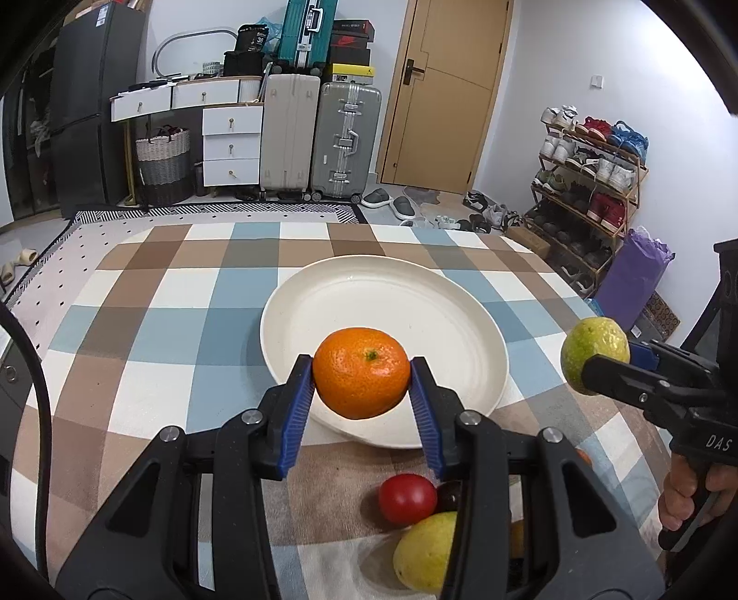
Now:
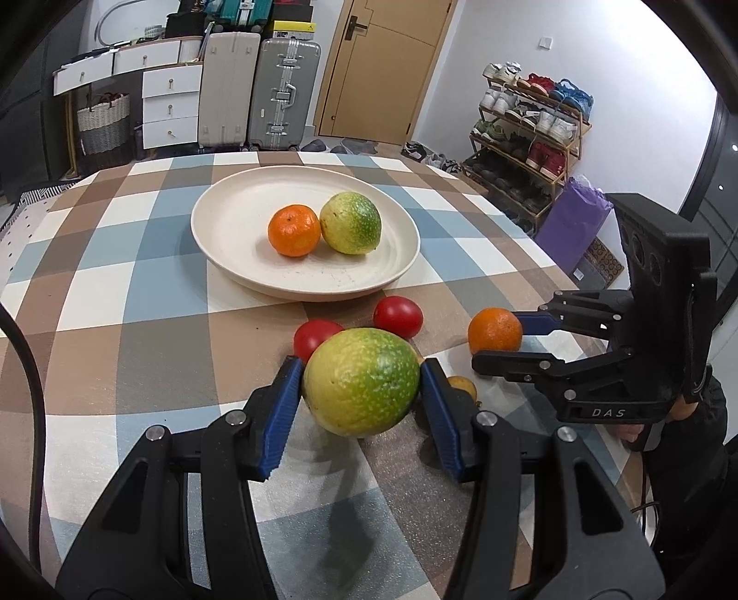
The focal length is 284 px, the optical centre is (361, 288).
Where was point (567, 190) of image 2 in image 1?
[627, 243]
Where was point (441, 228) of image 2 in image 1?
[522, 326]
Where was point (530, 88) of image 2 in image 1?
[588, 134]
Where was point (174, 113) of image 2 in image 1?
[235, 153]
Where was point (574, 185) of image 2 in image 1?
[634, 237]
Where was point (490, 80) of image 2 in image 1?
[548, 125]
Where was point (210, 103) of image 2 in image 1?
[272, 146]
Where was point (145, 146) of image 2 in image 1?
[206, 183]
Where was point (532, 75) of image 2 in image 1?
[588, 118]
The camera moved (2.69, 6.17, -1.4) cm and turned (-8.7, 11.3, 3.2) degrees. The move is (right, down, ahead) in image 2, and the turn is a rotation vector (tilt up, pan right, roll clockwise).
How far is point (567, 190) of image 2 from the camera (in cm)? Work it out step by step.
Match in image 1: (627, 243)
Lens distortion: too large to triangulate
Depth ≈ 106.6 cm
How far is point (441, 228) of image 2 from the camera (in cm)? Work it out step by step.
Match in image 1: (522, 326)
Lens distortion: too large to triangulate
Depth ≈ 33.0 cm
